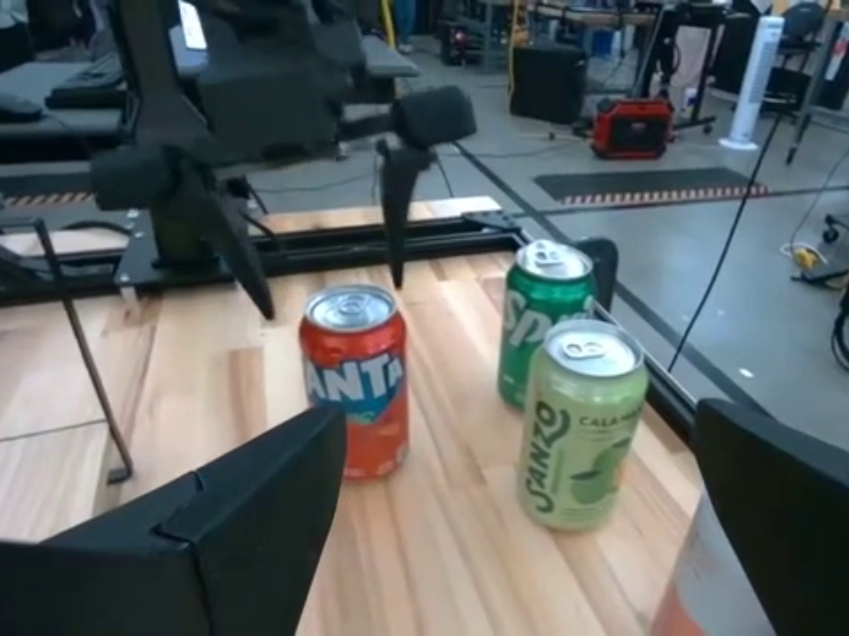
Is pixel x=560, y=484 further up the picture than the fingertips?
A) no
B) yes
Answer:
A
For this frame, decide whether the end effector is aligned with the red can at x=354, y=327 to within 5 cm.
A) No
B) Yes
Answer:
A
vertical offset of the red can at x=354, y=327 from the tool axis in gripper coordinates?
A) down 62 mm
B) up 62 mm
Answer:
A
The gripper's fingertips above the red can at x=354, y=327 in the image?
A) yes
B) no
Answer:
B
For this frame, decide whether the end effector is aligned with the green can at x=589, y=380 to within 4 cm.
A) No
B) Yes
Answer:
A
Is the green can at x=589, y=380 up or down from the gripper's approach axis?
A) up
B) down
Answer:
B
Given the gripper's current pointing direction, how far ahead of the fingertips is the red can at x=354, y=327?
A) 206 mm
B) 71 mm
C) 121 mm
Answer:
A
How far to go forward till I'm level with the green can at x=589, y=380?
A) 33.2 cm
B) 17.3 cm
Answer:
B
